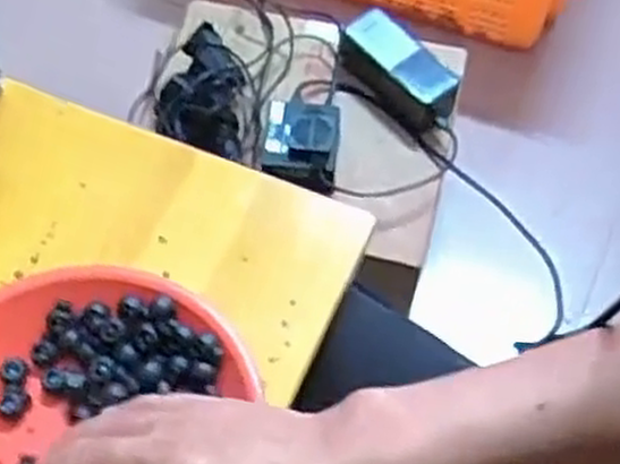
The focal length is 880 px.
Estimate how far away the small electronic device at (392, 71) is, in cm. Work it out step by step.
Edge pixels: (344, 25), (449, 116)
Real span: about 14.2 cm
Span in pixels = sqrt((449 - 344)^2 + (116 - 25)^2) = 139 px
Depth = focal length * real span / span in pixels = 880 * 14.2 / 139 = 89.9 cm
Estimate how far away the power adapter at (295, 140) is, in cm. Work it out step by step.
Edge pixels: (301, 98), (301, 186)
Real span: about 8.5 cm
Span in pixels = 186 - 98 = 88 px
Depth = focal length * real span / span in pixels = 880 * 8.5 / 88 = 85.0 cm
